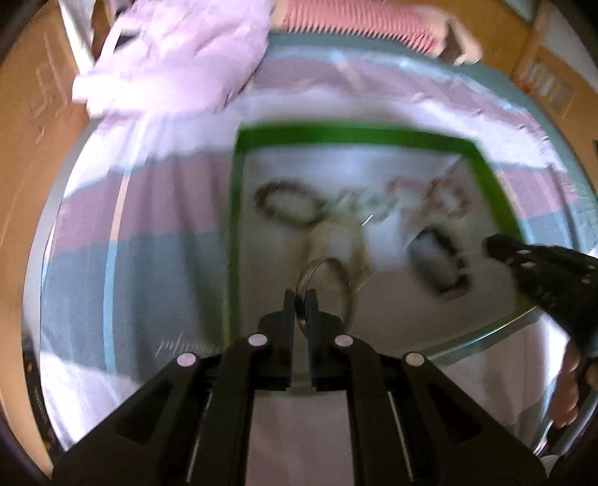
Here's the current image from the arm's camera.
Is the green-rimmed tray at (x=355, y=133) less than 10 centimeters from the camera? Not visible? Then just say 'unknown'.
no
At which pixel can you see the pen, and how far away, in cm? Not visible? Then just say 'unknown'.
unknown
